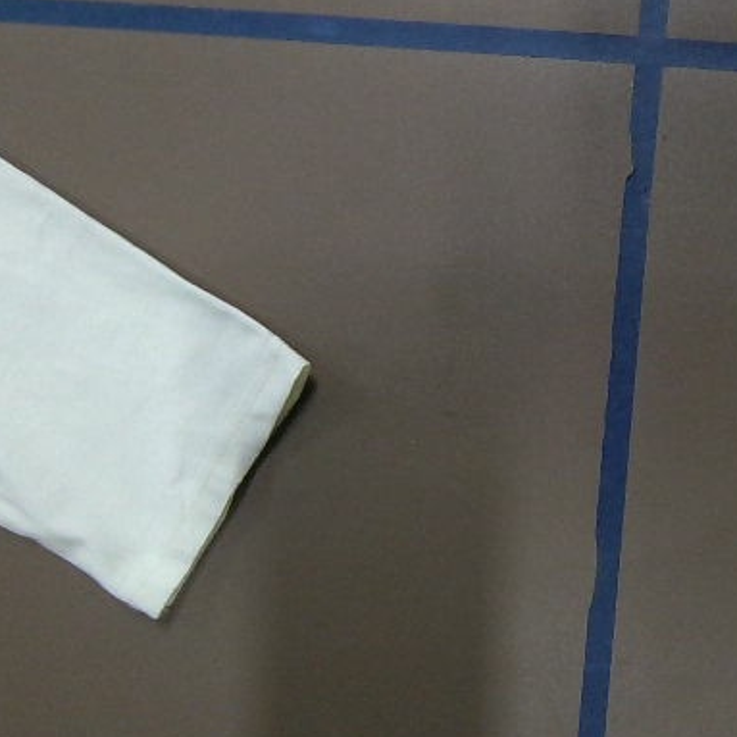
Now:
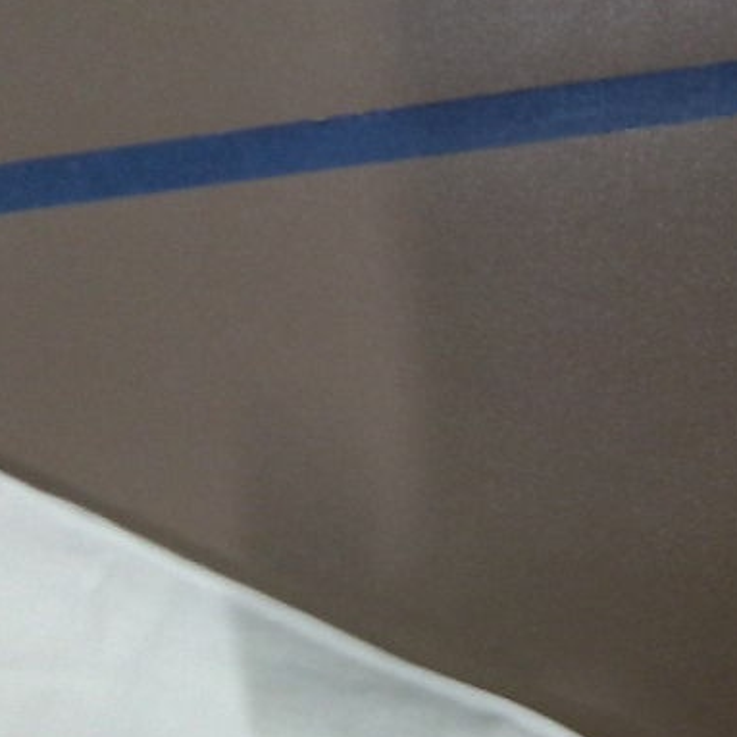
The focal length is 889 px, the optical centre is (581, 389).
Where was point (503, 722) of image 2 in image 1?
[233, 318]
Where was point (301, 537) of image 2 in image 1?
[150, 217]
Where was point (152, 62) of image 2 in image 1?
out of view
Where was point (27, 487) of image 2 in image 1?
[12, 167]
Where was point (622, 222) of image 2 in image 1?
[334, 88]
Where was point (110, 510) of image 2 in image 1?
[54, 187]
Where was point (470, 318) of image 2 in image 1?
[252, 122]
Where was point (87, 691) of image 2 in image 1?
[28, 275]
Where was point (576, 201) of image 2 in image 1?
[313, 73]
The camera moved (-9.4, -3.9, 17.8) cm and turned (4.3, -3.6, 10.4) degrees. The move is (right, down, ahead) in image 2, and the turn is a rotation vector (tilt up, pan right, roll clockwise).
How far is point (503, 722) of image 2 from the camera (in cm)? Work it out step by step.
Same point in image 1: (233, 318)
Lens distortion: small
Without the rotation = (233, 318) rotated by (-4.3, 3.6, -10.4) degrees = (295, 443)
Disparity in y = 443 - 722 = -279 px
Pixels from centre = 443 - 389 = 54 px
Depth = (focal length * move down - pixels from centre * move ahead) / disparity = (889 * (-3.9) - 54 * 17.8) / (-279) = (-3467.1 - 961.2) / (-279) = -4428.3 / (-279) = 15.9 cm
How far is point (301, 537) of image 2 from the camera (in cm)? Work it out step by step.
Same point in image 1: (150, 217)
Lens distortion: small
Without the rotation = (150, 217) rotated by (-4.3, 3.6, -10.4) degrees = (203, 361)
Disparity in y = 361 - 537 = -176 px
Pixels from centre = 361 - 389 = -28 px
Depth = (focal length * move down - pixels from centre * move ahead) / disparity = (889 * (-3.9) - (-28) * 17.8) / (-176) = (-3467.1 - (-498.4)) / (-176) = -2968.7 / (-176) = 16.9 cm
